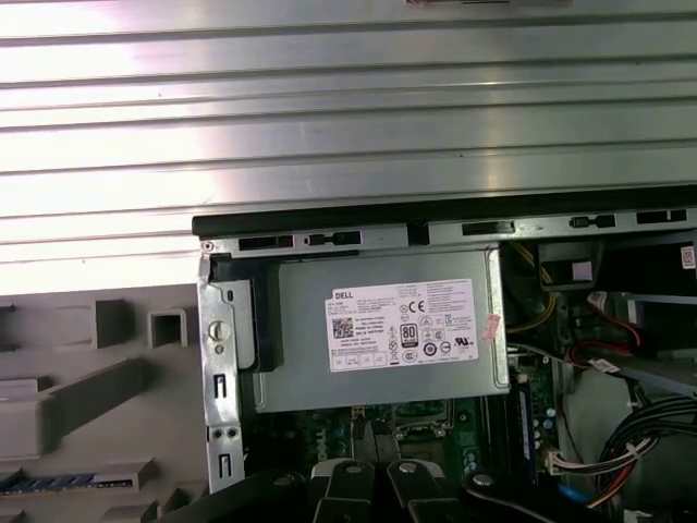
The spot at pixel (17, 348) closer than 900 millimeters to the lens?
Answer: Yep.
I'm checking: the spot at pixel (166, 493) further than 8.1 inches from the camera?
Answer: Yep.
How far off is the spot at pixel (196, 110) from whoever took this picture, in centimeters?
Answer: About 38.6 centimeters.
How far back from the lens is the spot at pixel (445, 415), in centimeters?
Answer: About 36.0 centimeters.
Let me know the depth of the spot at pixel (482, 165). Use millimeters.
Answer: 391 millimeters or so.
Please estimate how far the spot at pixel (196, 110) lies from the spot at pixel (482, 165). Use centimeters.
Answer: Best guess: 26.4 centimeters.
